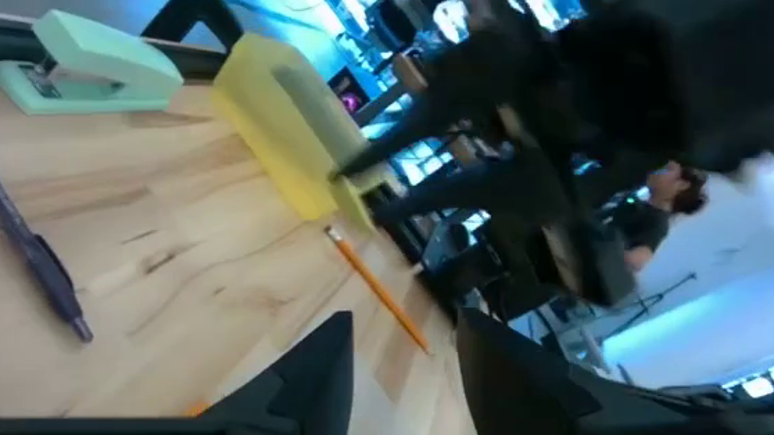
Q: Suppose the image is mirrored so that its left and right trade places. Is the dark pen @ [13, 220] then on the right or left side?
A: Right
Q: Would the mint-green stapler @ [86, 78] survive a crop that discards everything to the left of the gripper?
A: No
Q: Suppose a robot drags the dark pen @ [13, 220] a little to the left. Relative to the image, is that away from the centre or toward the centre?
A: Away from the centre
